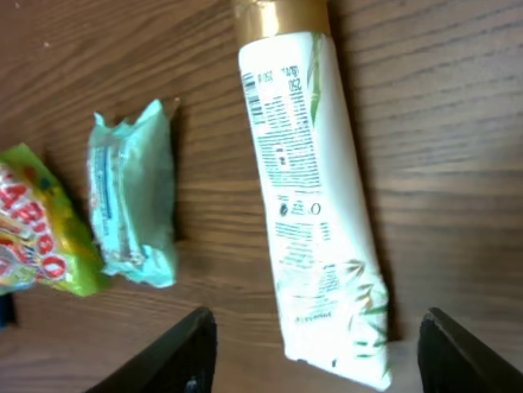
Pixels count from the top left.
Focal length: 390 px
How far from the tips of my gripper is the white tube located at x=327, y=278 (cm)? 10.9 centimetres
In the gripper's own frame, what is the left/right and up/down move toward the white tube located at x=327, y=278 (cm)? Right 0.6 centimetres and down 5.7 centimetres
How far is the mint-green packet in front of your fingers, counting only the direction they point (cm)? 15.0 centimetres
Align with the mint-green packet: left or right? Left
